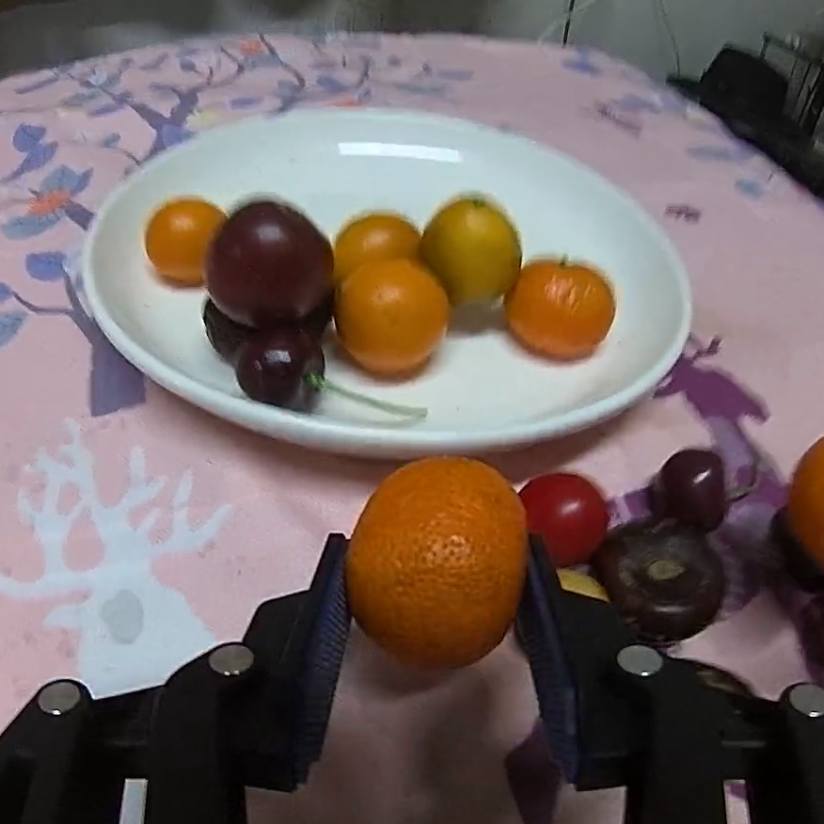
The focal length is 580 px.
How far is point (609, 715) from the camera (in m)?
0.069
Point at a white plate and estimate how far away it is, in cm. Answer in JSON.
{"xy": [339, 166], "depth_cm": 30.1}
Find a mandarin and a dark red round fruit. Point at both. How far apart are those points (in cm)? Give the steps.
Mandarin: at (438, 547), depth ≈ 9.8 cm
Dark red round fruit: at (563, 505), depth ≈ 15.4 cm
Offset across the image ≈ 3.5 cm
Depth offset = 15.4 - 9.8 = 5.6 cm
Distance = √(offset across the image² + depth offset²) = √(3.5² + 5.6²) = 6.6 cm
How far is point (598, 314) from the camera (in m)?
0.208
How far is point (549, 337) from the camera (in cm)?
20.9
